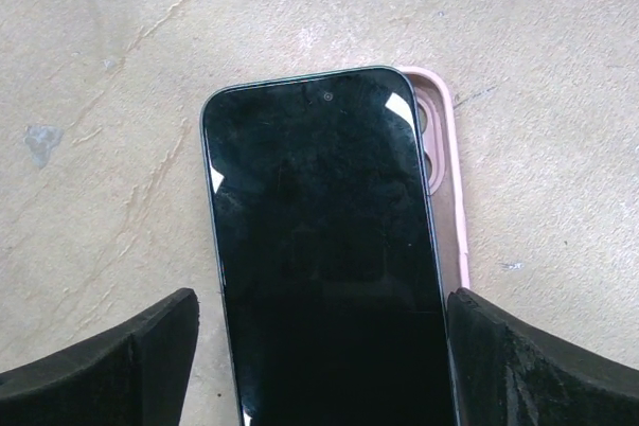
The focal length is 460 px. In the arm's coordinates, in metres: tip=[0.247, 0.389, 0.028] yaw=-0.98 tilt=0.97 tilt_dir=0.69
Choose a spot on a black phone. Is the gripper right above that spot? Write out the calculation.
Black phone: pixel (334, 302)
Going straight down, the gripper lands at: (327, 297)
Offset right in the image ≈ 0.002 m
Offset up in the image ≈ -0.001 m
Image right, in the arm's axes = (cos(yaw), sin(yaw)) = (cos(-0.98), sin(-0.98)) = (0.557, -0.830)
Image up, in the arm's axes = (-sin(yaw), cos(yaw)) = (0.830, 0.557)
Move = offset right × image right + offset up × image up = 0.002 × (0.557, -0.830) + (-0.001) × (0.830, 0.557) = (0.000, -0.002) m
Target = tip + move = (0.247, 0.389) + (0.000, -0.002) = (0.247, 0.387) m
Distance to move = √(0.000² + (-0.002)²) = 0.002 m
Lined up (within 0.02 m)? 0.002 < 0.02, so yes
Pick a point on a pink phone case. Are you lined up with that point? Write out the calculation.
Pink phone case: pixel (430, 89)
Going straight down, the gripper lands at: (327, 297)
Offset right in the image ≈ 0.036 m
Offset up in the image ≈ 0.075 m
Image right, in the arm's axes = (cos(yaw), sin(yaw)) = (cos(-0.98), sin(-0.98)) = (0.557, -0.830)
Image up, in the arm's axes = (-sin(yaw), cos(yaw)) = (0.830, 0.557)
Move = offset right × image right + offset up × image up = 0.036 × (0.557, -0.830) + 0.075 × (0.830, 0.557) = (0.082, 0.012) m
Target = tip + move = (0.247, 0.389) + (0.082, 0.012) = (0.329, 0.401) m
Distance to move = √(0.082² + 0.012²) = 0.083 m
Lined up (within 0.02 m)? 0.083 ≥ 0.02, so no
